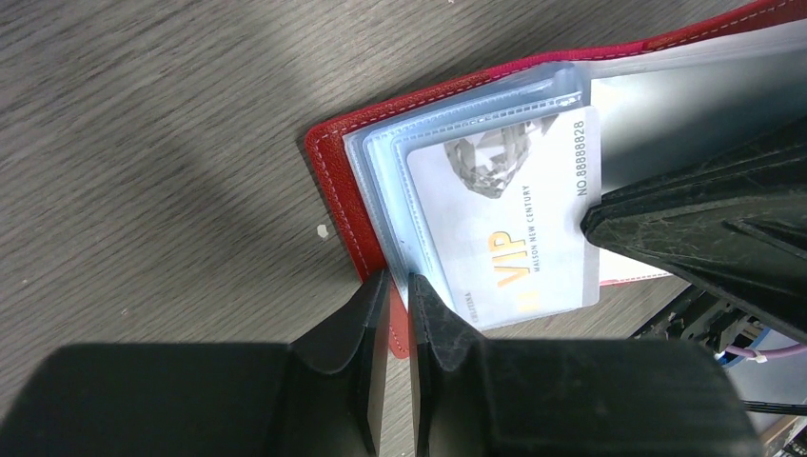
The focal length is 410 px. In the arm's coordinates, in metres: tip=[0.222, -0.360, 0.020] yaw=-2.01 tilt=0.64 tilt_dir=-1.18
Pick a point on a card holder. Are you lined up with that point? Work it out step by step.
Card holder: at (735, 21)
Where the gripper would land, going straight down: (387, 272)
Gap right in the image ≈ 0.080 m
Gap up in the image ≈ 0.084 m
Image right, in the arm's axes = (cos(yaw), sin(yaw)) = (cos(-2.01), sin(-2.01)) = (-0.425, -0.905)
Image up, in the arm's axes = (-sin(yaw), cos(yaw)) = (0.905, -0.425)
Move = gap right × image right + gap up × image up = 0.080 × (-0.425, -0.905) + 0.084 × (0.905, -0.425) = (0.042, -0.108) m
New position = tip + move = (0.222, -0.360) + (0.042, -0.108) = (0.264, -0.468) m
Distance to move = √(0.042² + (-0.108)²) = 0.116 m
Lined up (within 0.02 m)? 0.116 ≥ 0.02, so no
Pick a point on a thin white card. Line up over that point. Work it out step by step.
Thin white card: at (505, 180)
Where the gripper would land, going straight down: (387, 272)
Gap right in the image ≈ 0.025 m
Gap up in the image ≈ 0.041 m
Image right, in the arm's axes = (cos(yaw), sin(yaw)) = (cos(-2.01), sin(-2.01)) = (-0.425, -0.905)
Image up, in the arm's axes = (-sin(yaw), cos(yaw)) = (0.905, -0.425)
Move = gap right × image right + gap up × image up = 0.025 × (-0.425, -0.905) + 0.041 × (0.905, -0.425) = (0.026, -0.040) m
New position = tip + move = (0.222, -0.360) + (0.026, -0.040) = (0.248, -0.400) m
Distance to move = √(0.026² + (-0.040)²) = 0.048 m
Lined up before moving (within 0.02 m)? 0.048 ≥ 0.02, so no
